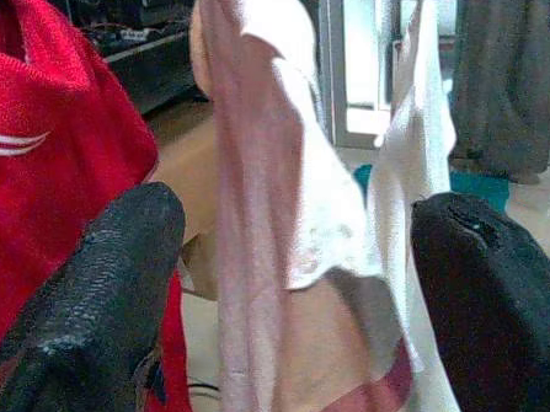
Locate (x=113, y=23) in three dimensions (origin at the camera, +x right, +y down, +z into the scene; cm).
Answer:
(-30.5, -34.4, 91.1)

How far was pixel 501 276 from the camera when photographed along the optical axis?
7.1 centimetres

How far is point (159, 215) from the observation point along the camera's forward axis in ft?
0.29

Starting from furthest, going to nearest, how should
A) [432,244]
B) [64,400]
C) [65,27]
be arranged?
1. [65,27]
2. [432,244]
3. [64,400]

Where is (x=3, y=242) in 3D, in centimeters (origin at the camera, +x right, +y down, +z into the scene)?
(-13.0, 1.8, 23.4)

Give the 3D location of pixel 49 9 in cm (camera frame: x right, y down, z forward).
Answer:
(-11.8, -10.3, 25.1)

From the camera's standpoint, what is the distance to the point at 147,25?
917 mm

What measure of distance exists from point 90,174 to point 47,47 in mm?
80

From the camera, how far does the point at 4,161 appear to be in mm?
227

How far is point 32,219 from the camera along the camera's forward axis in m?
0.25

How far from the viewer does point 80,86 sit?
22.8cm

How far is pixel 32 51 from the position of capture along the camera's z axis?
0.25 meters

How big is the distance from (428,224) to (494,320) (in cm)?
2.8

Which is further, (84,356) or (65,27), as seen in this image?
(65,27)

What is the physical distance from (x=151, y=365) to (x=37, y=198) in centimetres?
20.0

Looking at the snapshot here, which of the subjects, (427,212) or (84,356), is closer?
(84,356)

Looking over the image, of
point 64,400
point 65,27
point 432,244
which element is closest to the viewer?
point 64,400

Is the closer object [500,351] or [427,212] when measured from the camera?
[500,351]

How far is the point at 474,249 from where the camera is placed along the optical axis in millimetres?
79

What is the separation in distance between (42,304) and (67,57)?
0.692 ft

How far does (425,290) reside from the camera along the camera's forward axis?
0.10 meters

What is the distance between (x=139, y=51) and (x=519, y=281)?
0.91 meters

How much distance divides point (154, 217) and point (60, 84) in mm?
158
